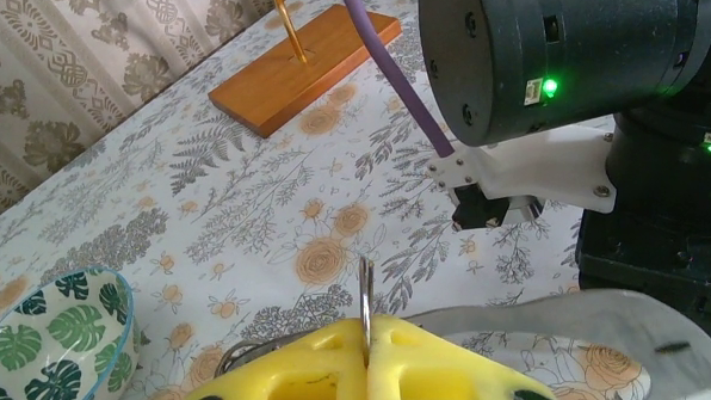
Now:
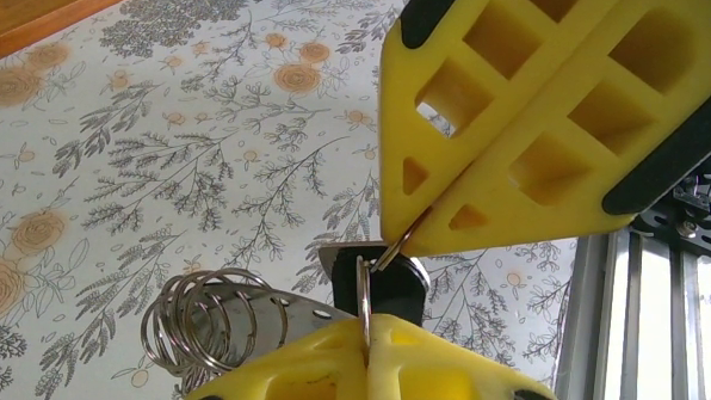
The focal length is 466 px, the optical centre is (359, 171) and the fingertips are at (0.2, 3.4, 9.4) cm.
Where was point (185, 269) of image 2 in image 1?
[462, 247]
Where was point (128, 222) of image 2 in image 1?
[412, 211]
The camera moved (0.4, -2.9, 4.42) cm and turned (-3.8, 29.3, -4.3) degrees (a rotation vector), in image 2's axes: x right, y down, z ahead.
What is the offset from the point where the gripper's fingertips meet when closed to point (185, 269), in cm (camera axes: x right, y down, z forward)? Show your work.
Match in image 1: (462, 247)
Lens distortion: small
Corrected for the turn = (462, 247) rotated by (3.8, -29.3, 4.3) degrees = (213, 215)
Parallax in y = 215 - 269 = -54 px
Pixels from centre = 215 - 171 = 44 px
Depth = (focal length * move down - pixels from centre * move ahead) / parallax = (466 * (-2.9) - 44 * 4.42) / (-54) = (-1351.4 - 194.48) / (-54) = -1545.88 / (-54) = 28.6 cm
Right of the camera = (x - centre x) * depth / focal length = (185 - 359) * 28.6 / 466 = -10.7 cm
Down from the camera = (y - centre y) * depth / focal length = (269 - 171) * 28.6 / 466 = 6.0 cm
From the fingertips = (right, down, depth) - fingertips = (-10.7, 6.0, 28.6) - (0.2, 3.4, 9.4) = (-10.9, 2.6, 19.2) cm
Would closing now pinch that exact spot? no
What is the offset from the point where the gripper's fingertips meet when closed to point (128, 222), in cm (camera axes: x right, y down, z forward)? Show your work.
Match in image 1: (412, 211)
Lens distortion: small
Corrected for the turn = (412, 211) rotated by (3.8, -29.3, 4.3) degrees = (161, 176)
Parallax in y = 176 - 222 = -46 px
Pixels from centre = 176 - 171 = 5 px
Depth = (focal length * move down - pixels from centre * move ahead) / parallax = (466 * (-2.9) - 5 * 4.42) / (-46) = (-1351.4 - 22.1) / (-46) = -1373.5 / (-46) = 29.9 cm
Right of the camera = (x - centre x) * depth / focal length = (128 - 359) * 29.9 / 466 = -14.8 cm
Down from the camera = (y - centre y) * depth / focal length = (222 - 171) * 29.9 / 466 = 3.3 cm
From the fingertips = (right, down, depth) - fingertips = (-14.8, 3.3, 29.9) - (0.2, 3.4, 9.4) = (-15.0, -0.1, 20.5) cm
Would closing now pinch that exact spot? no
